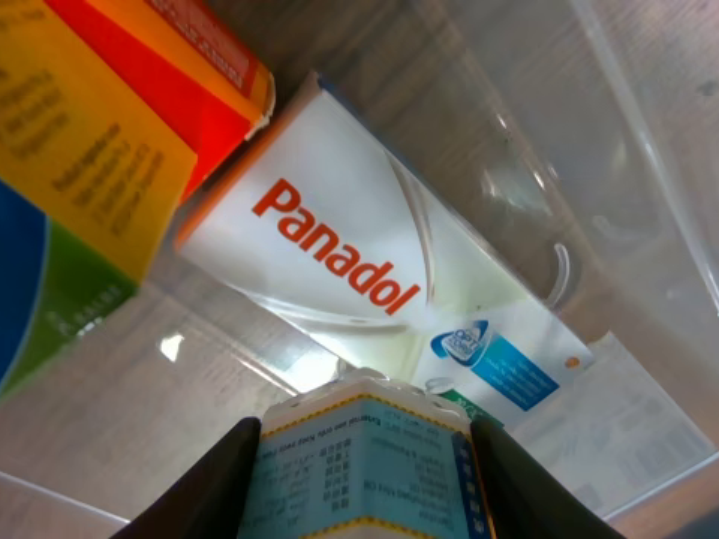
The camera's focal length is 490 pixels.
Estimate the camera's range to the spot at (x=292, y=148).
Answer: The spot at (x=292, y=148) sits about 10.8 cm away.
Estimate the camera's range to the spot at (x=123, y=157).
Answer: The spot at (x=123, y=157) sits about 6.5 cm away.
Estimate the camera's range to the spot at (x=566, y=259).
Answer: The spot at (x=566, y=259) sits about 16.7 cm away.
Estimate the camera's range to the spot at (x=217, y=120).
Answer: The spot at (x=217, y=120) sits about 8.5 cm away.
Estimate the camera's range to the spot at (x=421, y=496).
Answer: The spot at (x=421, y=496) sits about 6.9 cm away.
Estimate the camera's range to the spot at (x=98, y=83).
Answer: The spot at (x=98, y=83) sits about 7.1 cm away.
